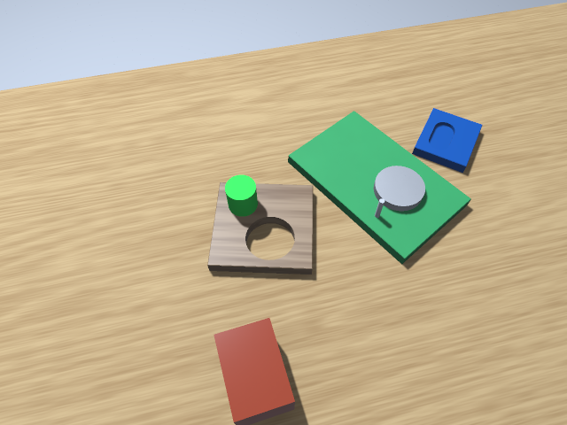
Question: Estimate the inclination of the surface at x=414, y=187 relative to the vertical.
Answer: Approx. 90 degrees

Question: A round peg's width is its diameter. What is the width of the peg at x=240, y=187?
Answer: Approx. 26 millimetres

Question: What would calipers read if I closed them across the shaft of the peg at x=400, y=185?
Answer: Approx. 44 millimetres

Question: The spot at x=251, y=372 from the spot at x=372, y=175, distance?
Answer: Approx. 208 millimetres

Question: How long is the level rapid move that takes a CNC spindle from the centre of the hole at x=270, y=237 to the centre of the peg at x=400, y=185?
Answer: Approx. 124 millimetres

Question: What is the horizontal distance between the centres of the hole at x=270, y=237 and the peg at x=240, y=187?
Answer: Approx. 42 millimetres

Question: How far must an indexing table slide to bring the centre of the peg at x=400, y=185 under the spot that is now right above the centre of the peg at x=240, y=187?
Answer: Approx. 140 millimetres

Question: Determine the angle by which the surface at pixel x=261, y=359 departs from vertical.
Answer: Approx. 90 degrees

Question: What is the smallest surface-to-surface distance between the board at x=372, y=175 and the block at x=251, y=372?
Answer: Approx. 120 millimetres

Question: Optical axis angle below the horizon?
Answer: Approx. 58 degrees

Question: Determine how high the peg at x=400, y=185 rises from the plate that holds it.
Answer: Approx. 8 millimetres

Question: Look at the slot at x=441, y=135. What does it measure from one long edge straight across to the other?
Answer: Approx. 20 millimetres

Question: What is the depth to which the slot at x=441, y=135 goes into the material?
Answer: Approx. 4 millimetres

